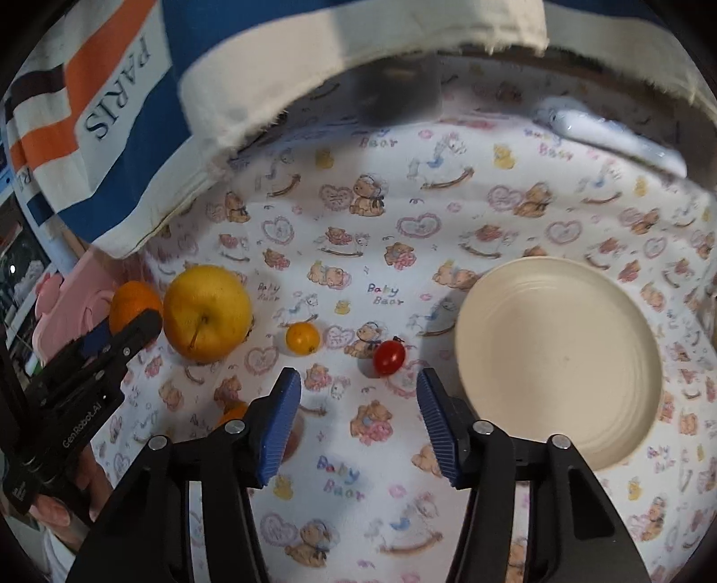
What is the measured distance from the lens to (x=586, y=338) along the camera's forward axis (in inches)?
6.73

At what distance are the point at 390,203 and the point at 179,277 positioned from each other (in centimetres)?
19.0

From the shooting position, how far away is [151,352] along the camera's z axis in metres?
0.273

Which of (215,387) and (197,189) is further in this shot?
(215,387)

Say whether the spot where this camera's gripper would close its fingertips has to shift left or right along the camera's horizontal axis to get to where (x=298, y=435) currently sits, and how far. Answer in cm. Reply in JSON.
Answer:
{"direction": "left", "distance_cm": 4.5}

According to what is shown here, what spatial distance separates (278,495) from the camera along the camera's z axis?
0.500 ft

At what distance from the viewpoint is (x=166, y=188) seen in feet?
0.588

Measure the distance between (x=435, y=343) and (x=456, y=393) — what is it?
4.7 cm

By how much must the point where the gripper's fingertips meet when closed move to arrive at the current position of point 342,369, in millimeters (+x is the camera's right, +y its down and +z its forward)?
(-14, 17, 87)

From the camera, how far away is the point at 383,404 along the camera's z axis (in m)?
0.189

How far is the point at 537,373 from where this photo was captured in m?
0.170

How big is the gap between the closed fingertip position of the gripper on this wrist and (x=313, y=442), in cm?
8.7

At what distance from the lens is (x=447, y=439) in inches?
2.89

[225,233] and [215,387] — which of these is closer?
[215,387]

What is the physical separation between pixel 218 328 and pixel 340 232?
0.136m

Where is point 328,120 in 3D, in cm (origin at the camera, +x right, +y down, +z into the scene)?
(-3.1, -18.7, 23.8)

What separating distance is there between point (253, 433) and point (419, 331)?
175 millimetres

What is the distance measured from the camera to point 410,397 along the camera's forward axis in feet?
0.619

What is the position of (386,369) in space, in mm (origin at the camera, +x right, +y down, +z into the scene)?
(20, 49, 197)

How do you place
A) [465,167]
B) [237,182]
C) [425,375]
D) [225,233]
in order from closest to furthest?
1. [425,375]
2. [465,167]
3. [237,182]
4. [225,233]

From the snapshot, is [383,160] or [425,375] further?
[383,160]

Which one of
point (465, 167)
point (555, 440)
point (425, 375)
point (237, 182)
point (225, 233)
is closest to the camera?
point (555, 440)

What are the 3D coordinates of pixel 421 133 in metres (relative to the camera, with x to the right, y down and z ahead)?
(0.045, -0.120, 0.166)

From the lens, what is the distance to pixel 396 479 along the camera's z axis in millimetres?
150

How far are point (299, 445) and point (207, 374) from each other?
0.415 ft

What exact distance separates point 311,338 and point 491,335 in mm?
144

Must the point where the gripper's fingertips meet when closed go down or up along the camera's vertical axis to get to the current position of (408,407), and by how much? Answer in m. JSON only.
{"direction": "down", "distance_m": 0.038}
